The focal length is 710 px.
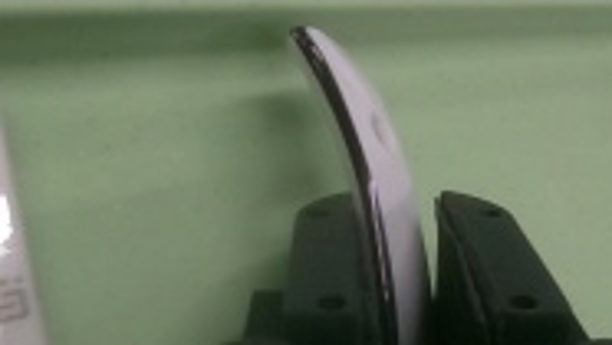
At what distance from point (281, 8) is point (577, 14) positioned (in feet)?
0.274

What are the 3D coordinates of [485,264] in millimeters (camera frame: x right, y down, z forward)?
(20, 10, 80)

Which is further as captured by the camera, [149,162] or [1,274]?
[149,162]

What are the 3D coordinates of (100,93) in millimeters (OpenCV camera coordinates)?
(-31, -12, 108)

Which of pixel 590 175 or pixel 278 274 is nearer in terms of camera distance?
pixel 278 274

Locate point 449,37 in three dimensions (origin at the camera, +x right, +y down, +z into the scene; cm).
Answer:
(3.0, -2.8, 14.8)

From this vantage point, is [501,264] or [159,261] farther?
[159,261]

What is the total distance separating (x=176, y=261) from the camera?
0.342ft

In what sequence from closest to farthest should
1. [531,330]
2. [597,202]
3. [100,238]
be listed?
[531,330]
[100,238]
[597,202]

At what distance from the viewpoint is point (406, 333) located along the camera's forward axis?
0.272 feet

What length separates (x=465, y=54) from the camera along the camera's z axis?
15.2cm

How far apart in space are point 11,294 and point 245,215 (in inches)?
1.47

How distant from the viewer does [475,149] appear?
5.69 inches

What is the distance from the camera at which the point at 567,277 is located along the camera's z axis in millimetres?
141

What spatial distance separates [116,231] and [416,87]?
6.8cm

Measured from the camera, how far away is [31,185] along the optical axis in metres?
0.098

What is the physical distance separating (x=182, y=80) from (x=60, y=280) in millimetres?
38

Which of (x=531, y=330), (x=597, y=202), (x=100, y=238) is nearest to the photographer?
(x=531, y=330)

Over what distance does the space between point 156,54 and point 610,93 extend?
11.8 centimetres

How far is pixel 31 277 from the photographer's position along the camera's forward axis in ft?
0.295

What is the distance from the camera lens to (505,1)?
5.90 inches

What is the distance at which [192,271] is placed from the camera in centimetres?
10.5

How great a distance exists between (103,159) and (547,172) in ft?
0.312
